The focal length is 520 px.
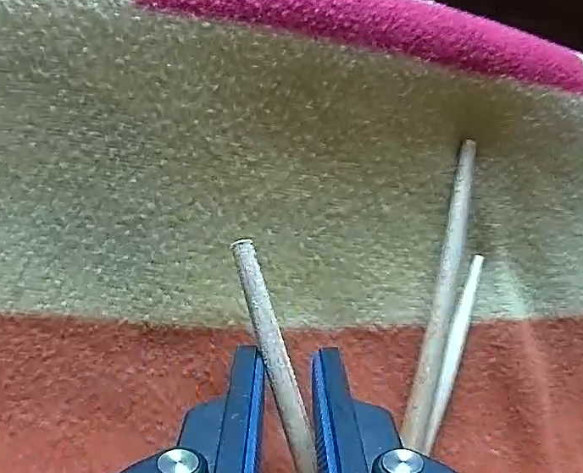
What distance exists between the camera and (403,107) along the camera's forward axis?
0.490 ft

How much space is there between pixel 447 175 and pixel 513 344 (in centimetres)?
6.1

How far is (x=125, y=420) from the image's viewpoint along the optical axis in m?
0.122

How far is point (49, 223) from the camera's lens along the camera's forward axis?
12.5 cm

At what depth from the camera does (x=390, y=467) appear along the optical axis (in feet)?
0.256

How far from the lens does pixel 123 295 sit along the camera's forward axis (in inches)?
5.13

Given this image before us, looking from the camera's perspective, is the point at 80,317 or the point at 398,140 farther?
the point at 398,140

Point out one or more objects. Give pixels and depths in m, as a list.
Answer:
- checked fleece blanket [36,129]: 0.121 m
- wooden chopstick [269,315]: 0.120 m

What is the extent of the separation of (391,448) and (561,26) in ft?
3.379

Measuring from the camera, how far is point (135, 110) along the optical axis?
128mm

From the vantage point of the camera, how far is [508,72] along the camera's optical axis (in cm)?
15.7

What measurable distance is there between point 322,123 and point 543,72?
0.280 ft

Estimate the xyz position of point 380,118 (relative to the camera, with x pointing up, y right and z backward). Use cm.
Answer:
(3.4, 2.6, -14.8)

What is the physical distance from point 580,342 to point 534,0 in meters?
0.874

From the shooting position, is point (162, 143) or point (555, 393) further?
point (555, 393)

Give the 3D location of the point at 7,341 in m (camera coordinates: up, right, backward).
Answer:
(-0.027, -0.073, -0.118)

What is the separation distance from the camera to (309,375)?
14.1 cm
